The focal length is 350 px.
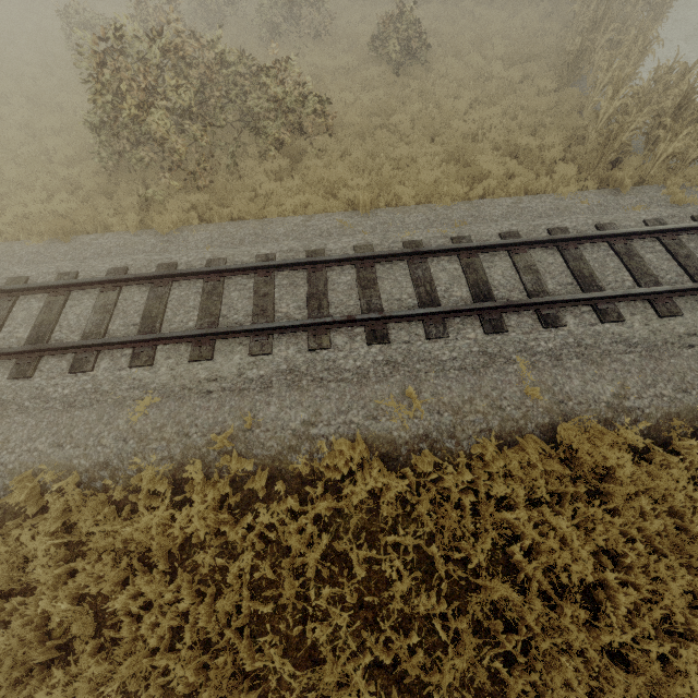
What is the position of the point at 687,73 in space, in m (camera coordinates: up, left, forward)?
(7.48, -9.20, 9.48)

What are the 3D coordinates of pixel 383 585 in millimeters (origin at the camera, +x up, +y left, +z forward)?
(-3272, -476, 4836)

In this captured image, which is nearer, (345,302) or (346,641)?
(346,641)

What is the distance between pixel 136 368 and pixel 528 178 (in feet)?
32.4

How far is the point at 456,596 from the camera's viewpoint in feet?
15.5

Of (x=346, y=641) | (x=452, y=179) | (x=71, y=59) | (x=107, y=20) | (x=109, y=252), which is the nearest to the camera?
(x=346, y=641)

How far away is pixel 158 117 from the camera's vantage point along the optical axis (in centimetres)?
758

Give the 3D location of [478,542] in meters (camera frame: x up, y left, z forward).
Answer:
(-2.69, -1.80, 4.85)

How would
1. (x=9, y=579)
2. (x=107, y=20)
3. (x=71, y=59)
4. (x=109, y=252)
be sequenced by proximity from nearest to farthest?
(x=9, y=579)
(x=109, y=252)
(x=107, y=20)
(x=71, y=59)

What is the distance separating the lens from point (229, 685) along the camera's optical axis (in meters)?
4.02

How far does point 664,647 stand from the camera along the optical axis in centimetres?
405

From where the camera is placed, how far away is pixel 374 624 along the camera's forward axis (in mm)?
4609

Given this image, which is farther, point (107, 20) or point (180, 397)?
point (107, 20)

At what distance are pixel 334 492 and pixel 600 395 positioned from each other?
454 centimetres

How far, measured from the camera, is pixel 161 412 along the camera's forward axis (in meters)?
5.75

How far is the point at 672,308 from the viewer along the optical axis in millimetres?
6195

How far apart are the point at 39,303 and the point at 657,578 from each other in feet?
36.9

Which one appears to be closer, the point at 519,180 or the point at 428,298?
the point at 428,298

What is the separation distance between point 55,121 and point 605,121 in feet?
54.3

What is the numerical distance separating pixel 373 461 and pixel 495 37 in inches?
676

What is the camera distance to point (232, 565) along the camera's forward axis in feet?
15.6

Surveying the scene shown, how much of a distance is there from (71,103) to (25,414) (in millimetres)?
12668

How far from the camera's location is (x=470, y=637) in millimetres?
4078
